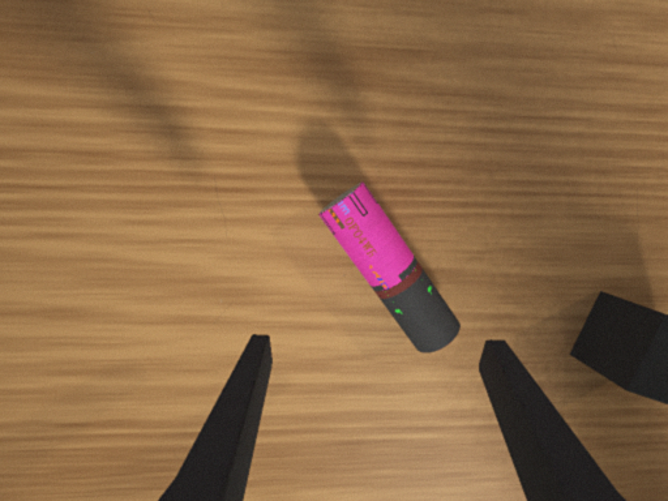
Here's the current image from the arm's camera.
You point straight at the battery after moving 0.7 centimeters to the right and 0.6 centimeters up.
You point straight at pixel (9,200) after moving 13.8 centimeters to the left and 2.6 centimeters up.
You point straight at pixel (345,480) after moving 0.8 centimeters to the left and 10.1 centimeters down.
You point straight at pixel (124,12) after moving 9.0 centimeters to the left and 8.7 centimeters up.
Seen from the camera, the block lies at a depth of 14.4 centimeters.
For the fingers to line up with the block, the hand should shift 10.3 centimeters to the right.
